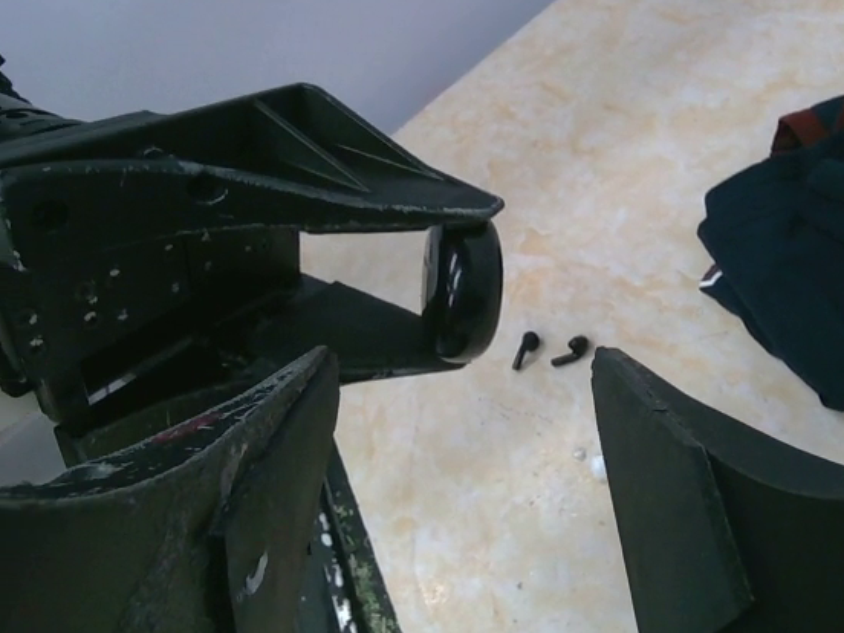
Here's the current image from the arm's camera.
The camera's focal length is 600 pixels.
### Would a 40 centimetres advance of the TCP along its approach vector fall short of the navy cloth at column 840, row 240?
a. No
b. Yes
a

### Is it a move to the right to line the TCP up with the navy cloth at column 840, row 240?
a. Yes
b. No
a

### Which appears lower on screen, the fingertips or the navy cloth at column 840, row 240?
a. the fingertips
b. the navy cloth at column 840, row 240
a

